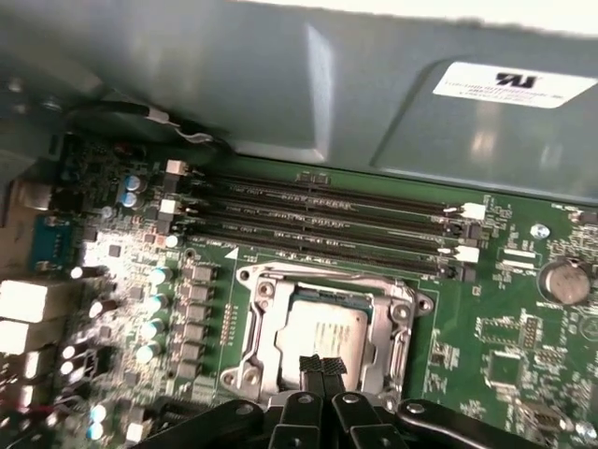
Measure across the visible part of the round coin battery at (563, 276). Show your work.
True span ≈ 2.3 cm
Opposite edges: (563, 257), (563, 304)
Apparent span = 304 - 257 = 47 px
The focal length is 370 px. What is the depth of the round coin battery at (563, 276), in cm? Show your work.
Depth = focal length * true span / apparent span = 370 * 2.3 / 47 = 18.1 cm
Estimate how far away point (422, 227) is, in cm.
18.9
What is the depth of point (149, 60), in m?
0.109
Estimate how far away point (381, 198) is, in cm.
19.2
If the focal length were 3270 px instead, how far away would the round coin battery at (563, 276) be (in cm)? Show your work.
Depth = focal length * true span / apparent span = 3270 * 2.3 / 47 = 160.0 cm
